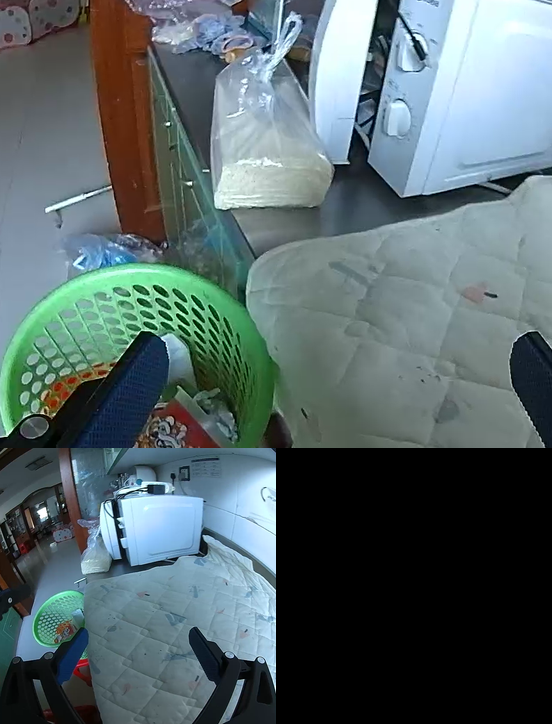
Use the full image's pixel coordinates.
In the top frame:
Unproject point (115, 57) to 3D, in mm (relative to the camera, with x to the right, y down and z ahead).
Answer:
(-415, -412, 973)

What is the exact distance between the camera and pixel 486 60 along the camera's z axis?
0.36 meters

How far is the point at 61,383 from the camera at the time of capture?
428 mm

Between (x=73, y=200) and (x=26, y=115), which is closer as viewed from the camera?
(x=73, y=200)

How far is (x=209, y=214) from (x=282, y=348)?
256mm

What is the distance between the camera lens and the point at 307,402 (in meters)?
0.31

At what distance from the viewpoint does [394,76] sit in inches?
16.28

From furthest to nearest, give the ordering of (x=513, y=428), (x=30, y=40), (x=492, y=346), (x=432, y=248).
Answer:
(x=30, y=40) > (x=432, y=248) > (x=492, y=346) > (x=513, y=428)

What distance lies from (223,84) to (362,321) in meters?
0.34

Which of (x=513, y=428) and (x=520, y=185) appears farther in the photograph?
(x=520, y=185)

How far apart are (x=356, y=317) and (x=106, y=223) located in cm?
136.4

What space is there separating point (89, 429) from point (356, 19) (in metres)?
0.41

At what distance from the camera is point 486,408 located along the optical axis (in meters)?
0.27

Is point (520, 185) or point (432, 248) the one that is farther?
point (520, 185)

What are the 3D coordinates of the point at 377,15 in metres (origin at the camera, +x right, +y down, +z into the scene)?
(0.102, -0.220, 0.406)

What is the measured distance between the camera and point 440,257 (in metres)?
0.40

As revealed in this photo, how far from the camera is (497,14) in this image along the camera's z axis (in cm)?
32.4

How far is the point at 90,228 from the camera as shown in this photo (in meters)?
1.48

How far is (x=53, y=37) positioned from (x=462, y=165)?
389.5 cm

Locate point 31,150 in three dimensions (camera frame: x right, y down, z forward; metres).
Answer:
(-1.222, -0.352, 1.855)

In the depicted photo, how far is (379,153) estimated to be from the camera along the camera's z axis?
0.47m

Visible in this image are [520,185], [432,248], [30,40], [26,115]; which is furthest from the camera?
[30,40]

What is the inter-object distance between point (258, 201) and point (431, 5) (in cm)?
25.8
